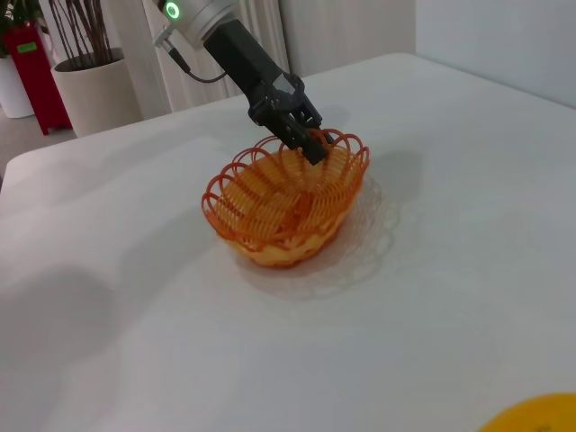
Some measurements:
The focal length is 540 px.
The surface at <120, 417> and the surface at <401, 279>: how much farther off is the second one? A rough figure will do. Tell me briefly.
Looks like 7 cm.
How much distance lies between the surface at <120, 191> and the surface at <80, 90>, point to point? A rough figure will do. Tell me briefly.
About 168 cm, straight-line.
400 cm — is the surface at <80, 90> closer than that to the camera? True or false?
true
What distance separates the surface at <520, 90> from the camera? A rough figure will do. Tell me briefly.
About 65 cm from the camera.
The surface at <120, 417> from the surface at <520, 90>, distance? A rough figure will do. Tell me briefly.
Close to 57 cm.
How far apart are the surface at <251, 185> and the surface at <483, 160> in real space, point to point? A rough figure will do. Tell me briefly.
I'd say 22 cm.
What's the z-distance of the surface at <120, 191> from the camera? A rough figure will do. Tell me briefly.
The surface at <120, 191> sits about 58 cm away.
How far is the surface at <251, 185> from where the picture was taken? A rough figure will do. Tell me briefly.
I'd say 48 cm.
